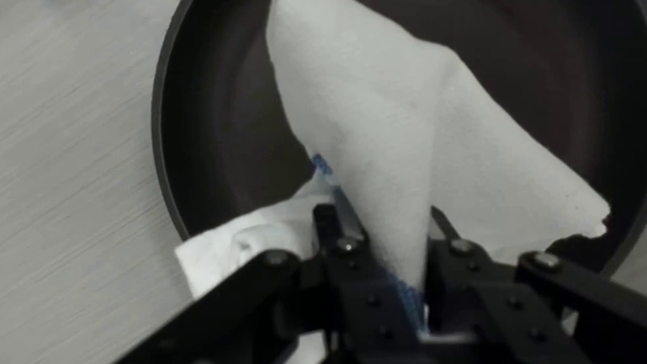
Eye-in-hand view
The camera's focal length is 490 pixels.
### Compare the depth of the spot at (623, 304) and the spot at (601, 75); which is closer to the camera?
the spot at (623, 304)

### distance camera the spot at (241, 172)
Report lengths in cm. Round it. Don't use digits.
thirty-six centimetres

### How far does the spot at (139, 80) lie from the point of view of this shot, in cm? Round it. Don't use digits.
thirty-five centimetres

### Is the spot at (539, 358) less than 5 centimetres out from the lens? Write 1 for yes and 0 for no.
0

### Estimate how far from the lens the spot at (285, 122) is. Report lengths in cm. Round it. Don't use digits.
thirty-five centimetres

